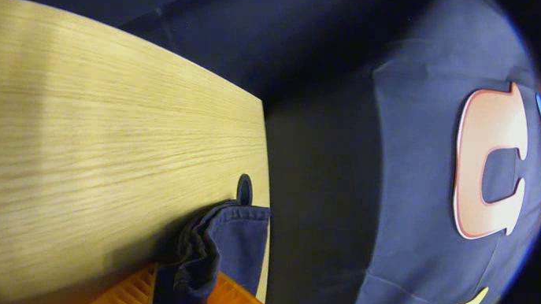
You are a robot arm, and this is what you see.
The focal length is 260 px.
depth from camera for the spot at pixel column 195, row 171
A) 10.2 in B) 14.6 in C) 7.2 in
C
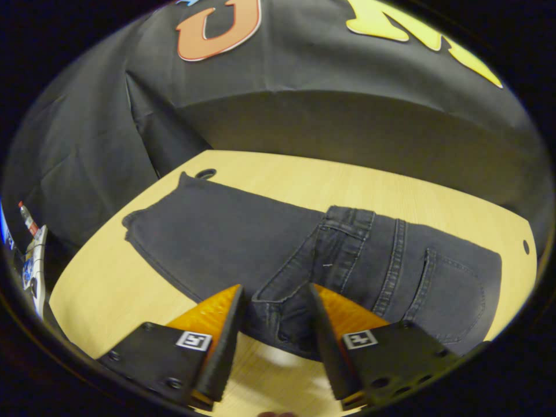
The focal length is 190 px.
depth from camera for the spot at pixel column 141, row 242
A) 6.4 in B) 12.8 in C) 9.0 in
C
